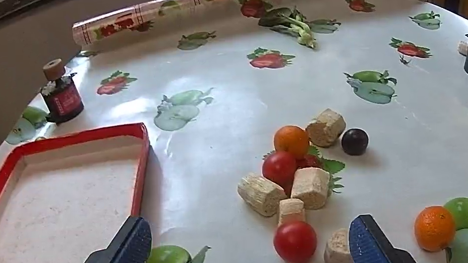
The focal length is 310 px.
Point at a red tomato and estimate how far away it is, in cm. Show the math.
Pixel: (294, 241)
Endpoints: (273, 243), (316, 243)
Size in the image = 316 - 273 = 43 px
Real size ~ 3.1 cm
Depth = focal length * real size / size in the image = 310 * 3.1 / 43 = 22.3 cm
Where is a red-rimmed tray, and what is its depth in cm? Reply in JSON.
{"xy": [39, 172], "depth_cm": 32.8}
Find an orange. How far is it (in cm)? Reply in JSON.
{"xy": [436, 227], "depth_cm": 19.6}
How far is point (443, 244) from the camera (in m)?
0.195
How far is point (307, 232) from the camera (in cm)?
21.4
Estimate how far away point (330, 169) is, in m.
0.296
